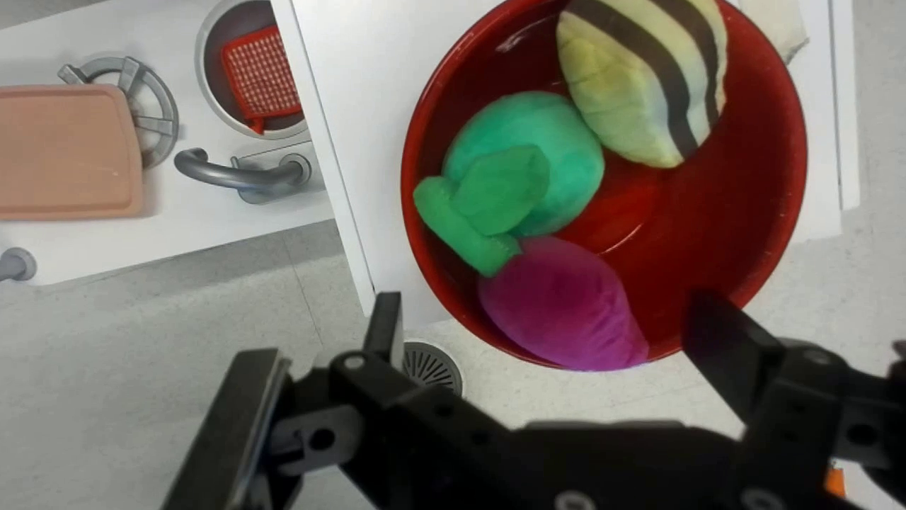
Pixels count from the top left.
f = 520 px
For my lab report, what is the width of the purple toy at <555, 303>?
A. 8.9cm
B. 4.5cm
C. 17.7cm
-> B
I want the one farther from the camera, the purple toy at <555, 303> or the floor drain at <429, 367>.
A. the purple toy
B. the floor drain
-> B
